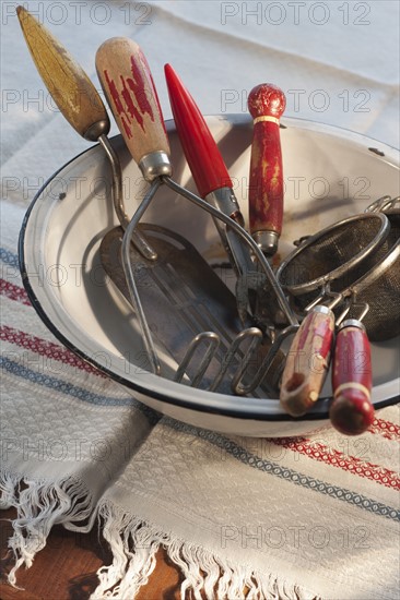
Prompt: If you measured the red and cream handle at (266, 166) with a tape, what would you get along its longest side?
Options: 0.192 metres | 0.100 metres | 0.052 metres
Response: 0.100 metres

